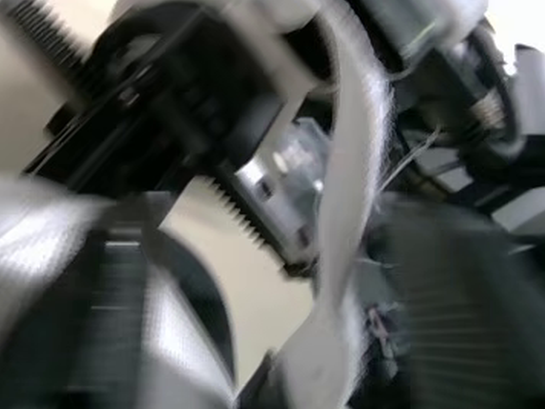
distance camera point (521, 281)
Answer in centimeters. about 7.3 centimeters
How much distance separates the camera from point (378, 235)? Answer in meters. about 0.089 meters
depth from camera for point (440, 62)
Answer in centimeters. about 14.1 centimeters
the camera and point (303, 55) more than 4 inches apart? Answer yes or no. yes
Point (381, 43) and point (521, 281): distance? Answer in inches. about 2.7 inches
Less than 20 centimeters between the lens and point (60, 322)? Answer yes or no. yes
